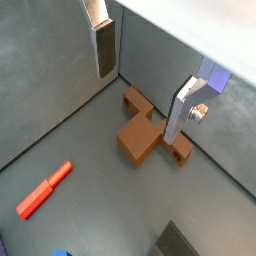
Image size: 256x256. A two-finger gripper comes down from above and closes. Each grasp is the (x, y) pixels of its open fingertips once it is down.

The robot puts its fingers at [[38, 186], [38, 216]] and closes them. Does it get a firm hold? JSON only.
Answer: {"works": true}

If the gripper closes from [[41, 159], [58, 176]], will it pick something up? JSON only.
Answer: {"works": false, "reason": "finger_hits_object"}

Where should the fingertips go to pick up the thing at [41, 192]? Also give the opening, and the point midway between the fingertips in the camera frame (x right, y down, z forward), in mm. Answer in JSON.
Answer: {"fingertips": [[40, 180], [57, 200]], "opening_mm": 48, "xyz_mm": [-142, 85, 288]}

